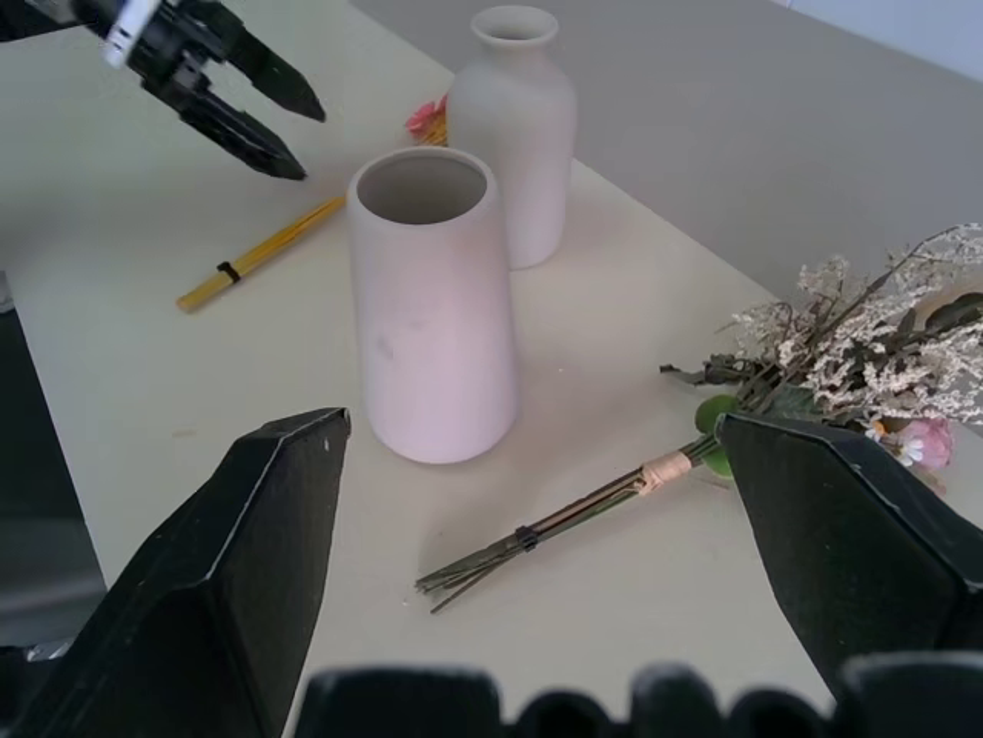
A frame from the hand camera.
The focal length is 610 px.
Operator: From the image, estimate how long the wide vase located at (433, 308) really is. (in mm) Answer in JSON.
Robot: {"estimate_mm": 147}
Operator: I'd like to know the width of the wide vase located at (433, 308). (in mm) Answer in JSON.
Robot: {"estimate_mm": 64}
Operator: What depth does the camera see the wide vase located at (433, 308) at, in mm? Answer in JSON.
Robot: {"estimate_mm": 235}
